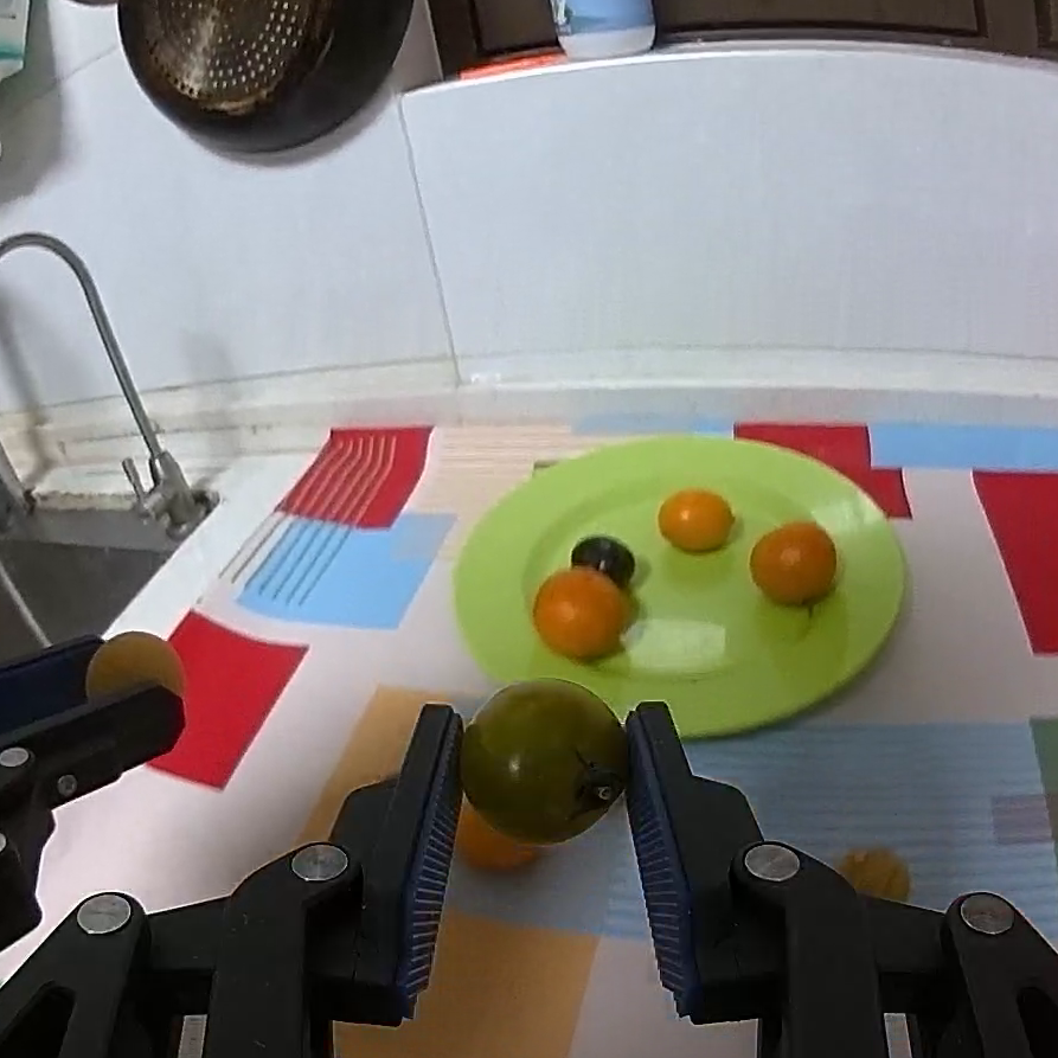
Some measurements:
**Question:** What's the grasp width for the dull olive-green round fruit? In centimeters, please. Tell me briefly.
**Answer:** The dull olive-green round fruit: about 2.9 cm.

